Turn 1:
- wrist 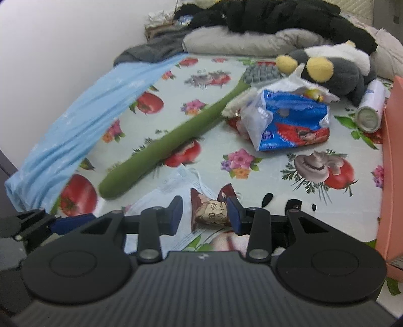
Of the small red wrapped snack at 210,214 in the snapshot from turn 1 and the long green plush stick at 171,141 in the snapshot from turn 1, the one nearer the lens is the small red wrapped snack.
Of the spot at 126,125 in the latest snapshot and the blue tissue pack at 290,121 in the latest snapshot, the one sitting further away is the spot at 126,125 in the latest snapshot.
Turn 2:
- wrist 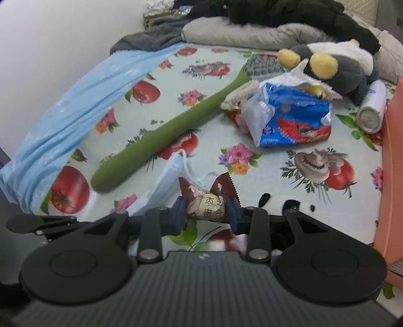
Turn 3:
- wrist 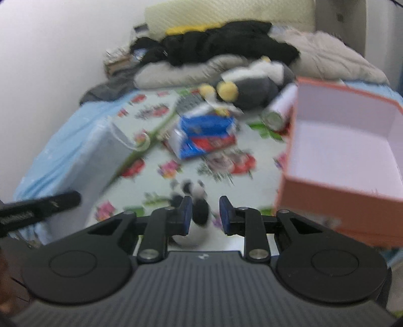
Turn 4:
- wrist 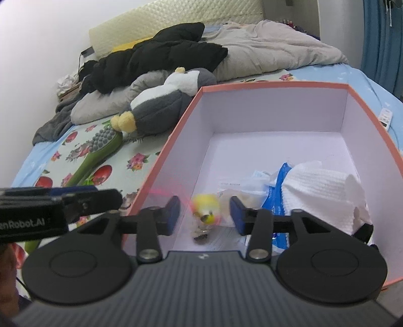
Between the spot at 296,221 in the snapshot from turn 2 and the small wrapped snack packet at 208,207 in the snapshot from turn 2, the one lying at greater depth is the small wrapped snack packet at 208,207 in the snapshot from turn 2.
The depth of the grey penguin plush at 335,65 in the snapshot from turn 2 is 241 mm.
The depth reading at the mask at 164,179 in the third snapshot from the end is 201 mm.
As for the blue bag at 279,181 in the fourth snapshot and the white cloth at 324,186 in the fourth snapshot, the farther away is the blue bag.
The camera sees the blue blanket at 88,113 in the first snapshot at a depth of 475 mm.
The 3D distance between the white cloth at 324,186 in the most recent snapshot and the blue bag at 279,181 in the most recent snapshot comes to 78 mm.
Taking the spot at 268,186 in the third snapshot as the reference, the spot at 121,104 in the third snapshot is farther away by 395 mm.
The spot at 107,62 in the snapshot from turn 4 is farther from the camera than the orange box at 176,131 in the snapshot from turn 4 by 388 mm.
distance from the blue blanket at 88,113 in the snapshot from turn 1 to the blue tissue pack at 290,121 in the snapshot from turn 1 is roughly 531 mm
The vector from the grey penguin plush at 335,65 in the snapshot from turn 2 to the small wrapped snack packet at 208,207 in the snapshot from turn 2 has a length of 321 mm.
